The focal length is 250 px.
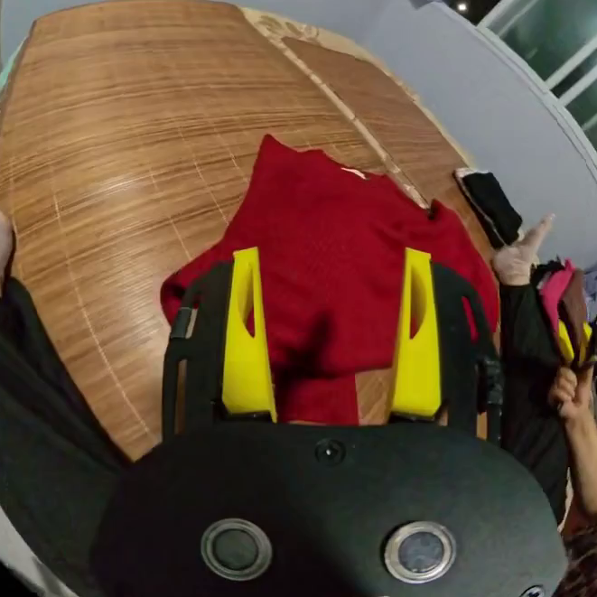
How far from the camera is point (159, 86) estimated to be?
13.23 inches

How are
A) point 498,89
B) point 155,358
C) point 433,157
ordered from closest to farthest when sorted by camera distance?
1. point 155,358
2. point 433,157
3. point 498,89

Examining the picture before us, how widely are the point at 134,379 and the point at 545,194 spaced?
2381 mm

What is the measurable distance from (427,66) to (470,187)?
1572 millimetres

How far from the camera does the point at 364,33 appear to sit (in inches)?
54.29

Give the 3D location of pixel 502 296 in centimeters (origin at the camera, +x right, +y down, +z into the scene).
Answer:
(60.6, 1.9, 60.3)

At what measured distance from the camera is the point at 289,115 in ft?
1.501

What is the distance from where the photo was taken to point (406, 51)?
126.9 centimetres

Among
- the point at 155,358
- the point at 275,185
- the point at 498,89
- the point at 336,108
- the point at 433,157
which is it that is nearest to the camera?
the point at 155,358

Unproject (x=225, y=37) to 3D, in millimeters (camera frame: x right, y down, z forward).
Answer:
(-251, -741, 468)

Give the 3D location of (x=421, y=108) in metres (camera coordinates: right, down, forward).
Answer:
(0.602, -0.934, 0.924)

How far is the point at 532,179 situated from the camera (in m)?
1.210

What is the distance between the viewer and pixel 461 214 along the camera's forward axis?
671 mm

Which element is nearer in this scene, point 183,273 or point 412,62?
point 183,273

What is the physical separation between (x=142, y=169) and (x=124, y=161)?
0.110 feet

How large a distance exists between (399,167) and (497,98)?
166.6 cm

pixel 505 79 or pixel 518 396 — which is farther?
pixel 505 79

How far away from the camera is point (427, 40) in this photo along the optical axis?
1118mm

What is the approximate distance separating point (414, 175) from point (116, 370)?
0.767 m

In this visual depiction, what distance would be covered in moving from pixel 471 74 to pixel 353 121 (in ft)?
5.587

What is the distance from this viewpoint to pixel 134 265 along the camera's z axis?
265mm

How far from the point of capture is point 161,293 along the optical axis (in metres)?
0.271

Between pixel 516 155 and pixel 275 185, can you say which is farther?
pixel 516 155
